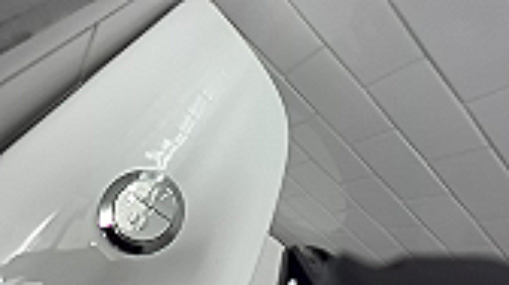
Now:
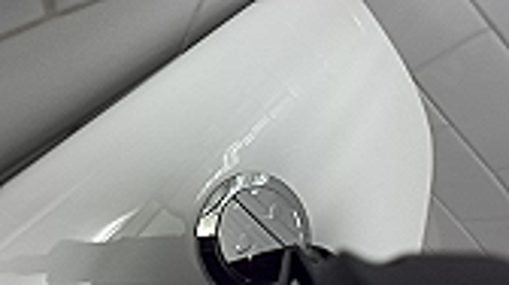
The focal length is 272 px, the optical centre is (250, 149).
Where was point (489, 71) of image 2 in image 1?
[330, 77]
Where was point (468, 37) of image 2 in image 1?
[313, 52]
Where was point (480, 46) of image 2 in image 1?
[321, 59]
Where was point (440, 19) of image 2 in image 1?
[294, 38]
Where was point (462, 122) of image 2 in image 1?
[322, 114]
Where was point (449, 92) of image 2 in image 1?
[310, 91]
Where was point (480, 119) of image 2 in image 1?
[332, 111]
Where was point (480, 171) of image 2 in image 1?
[339, 149]
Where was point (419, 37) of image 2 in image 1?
[283, 50]
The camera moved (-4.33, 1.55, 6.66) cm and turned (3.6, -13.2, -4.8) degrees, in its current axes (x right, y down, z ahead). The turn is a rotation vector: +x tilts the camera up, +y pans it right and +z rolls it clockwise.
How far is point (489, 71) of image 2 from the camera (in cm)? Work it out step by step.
Same point in image 1: (330, 77)
Lens distortion: small
Corrected for the turn = (330, 77) rotated by (-3.6, 13.2, 4.8) degrees = (408, 99)
Parallax in x = 408 - 489 = -81 px
Pixels from centre = 408 - 250 = 158 px
Depth = (focal length * move right - pixels from centre * move ahead) / parallax = (272 * (-4.33) - 158 * 6.66) / (-81) = (-1177.76 - 1052.28) / (-81) = -2230.04 / (-81) = 27.5 cm
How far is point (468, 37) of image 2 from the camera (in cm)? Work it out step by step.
Same point in image 1: (313, 52)
Lens distortion: small
Corrected for the turn = (313, 52) rotated by (-3.6, 13.2, 4.8) degrees = (390, 72)
Parallax in x = 390 - 468 = -78 px
Pixels from centre = 390 - 250 = 140 px
Depth = (focal length * move right - pixels from centre * move ahead) / parallax = (272 * (-4.33) - 140 * 6.66) / (-78) = (-1177.76 - 932.4) / (-78) = -2110.16 / (-78) = 27.1 cm
